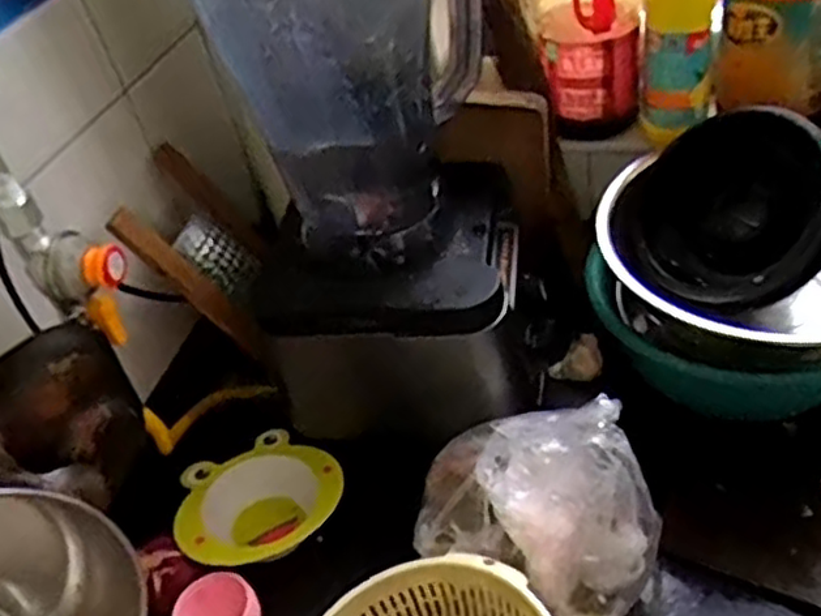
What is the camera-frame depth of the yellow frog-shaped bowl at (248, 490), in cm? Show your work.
Edge pixels: (173, 537), (339, 463)
True size across the view ~ 17.1 cm
Apparent size = sqrt((339 - 173)**2 + (537 - 463)**2) = 182 px
Focal length ~ 820 px
Depth = focal length * true size / apparent size = 820 * 17.1 / 182 = 77.0 cm
